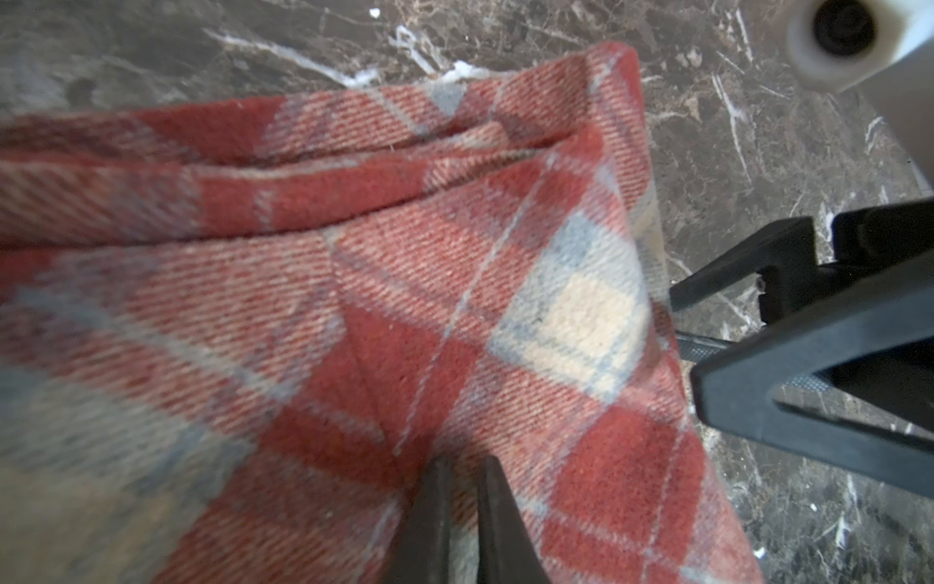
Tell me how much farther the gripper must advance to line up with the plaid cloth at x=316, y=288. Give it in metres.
0.015 metres in the pointing direction.
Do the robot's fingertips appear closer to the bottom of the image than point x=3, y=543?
No.
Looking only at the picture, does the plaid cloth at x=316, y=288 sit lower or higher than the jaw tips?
The plaid cloth at x=316, y=288 is higher in the picture.
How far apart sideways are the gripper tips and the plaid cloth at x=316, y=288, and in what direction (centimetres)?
My estimate is 3.7 centimetres to the left.
